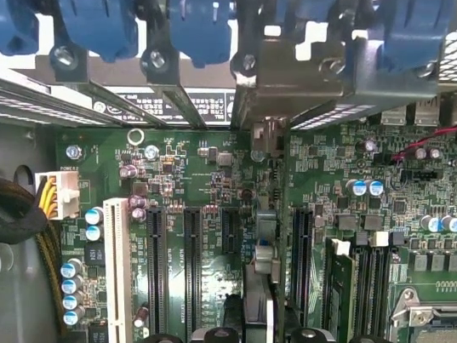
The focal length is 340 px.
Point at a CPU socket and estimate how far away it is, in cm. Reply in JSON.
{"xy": [448, 335], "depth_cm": 20.3}
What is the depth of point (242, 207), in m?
0.19
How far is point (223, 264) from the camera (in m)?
0.19
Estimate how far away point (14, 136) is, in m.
0.16
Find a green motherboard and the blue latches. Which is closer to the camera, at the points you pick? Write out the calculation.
Green motherboard: at (185, 164), depth ≈ 18.5 cm
Blue latches: at (202, 29), depth ≈ 6.4 cm
Compare the depths: 6.4 < 18.5
Closer: blue latches
